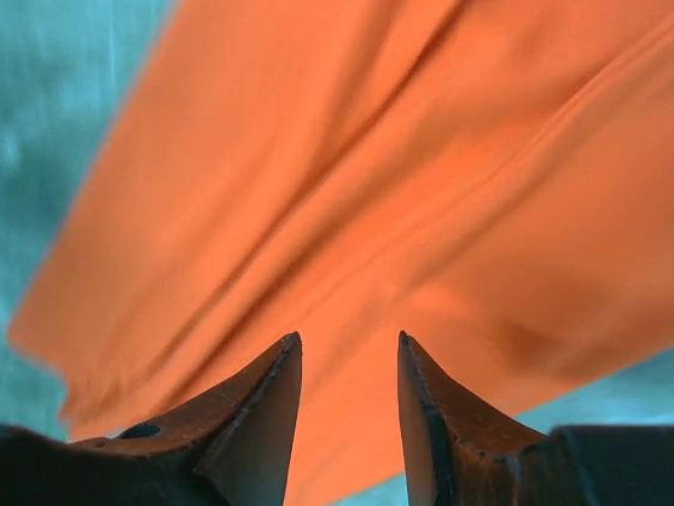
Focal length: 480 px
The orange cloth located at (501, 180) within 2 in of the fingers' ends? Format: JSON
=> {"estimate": false}
